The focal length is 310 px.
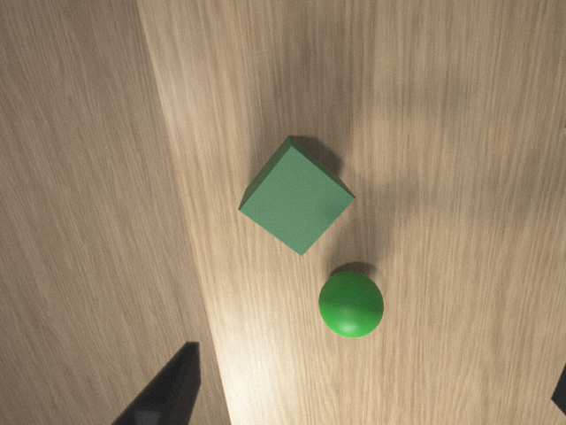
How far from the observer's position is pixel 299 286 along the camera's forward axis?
1.037 feet

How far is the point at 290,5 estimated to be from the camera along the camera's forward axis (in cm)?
23.4

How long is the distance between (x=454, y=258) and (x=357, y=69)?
0.672ft

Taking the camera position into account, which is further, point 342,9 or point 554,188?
point 554,188

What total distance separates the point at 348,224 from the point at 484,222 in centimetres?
13.0

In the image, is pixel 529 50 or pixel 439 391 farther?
pixel 439 391

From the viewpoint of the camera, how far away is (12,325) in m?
1.353

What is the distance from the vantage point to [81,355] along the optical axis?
4.640 ft

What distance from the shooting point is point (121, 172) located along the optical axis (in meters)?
1.135

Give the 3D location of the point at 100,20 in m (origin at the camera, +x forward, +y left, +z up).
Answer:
(0.974, 0.577, 0.605)

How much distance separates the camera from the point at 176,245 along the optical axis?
1237 mm

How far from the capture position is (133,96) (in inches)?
41.34

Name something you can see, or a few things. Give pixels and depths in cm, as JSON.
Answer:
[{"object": "ball", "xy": [351, 304], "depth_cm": 26.0}, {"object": "block", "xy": [295, 197], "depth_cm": 22.1}]

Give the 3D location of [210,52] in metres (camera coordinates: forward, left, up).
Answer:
(0.243, 0.057, 0.126)

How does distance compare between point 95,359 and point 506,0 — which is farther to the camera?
point 95,359

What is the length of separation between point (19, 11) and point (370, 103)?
4.129 ft

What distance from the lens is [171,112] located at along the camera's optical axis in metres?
0.258

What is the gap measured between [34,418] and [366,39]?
218.1 centimetres
